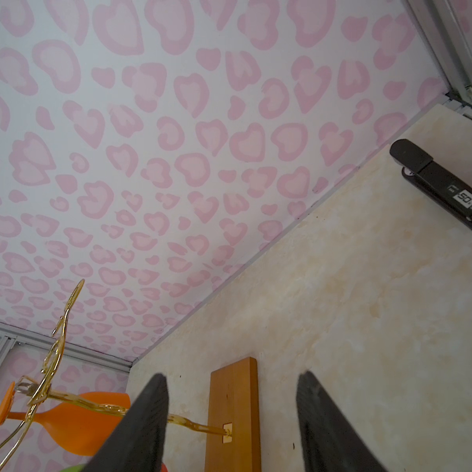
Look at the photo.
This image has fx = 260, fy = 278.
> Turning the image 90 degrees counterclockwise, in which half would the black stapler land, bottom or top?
Top.
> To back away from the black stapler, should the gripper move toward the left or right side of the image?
Left.
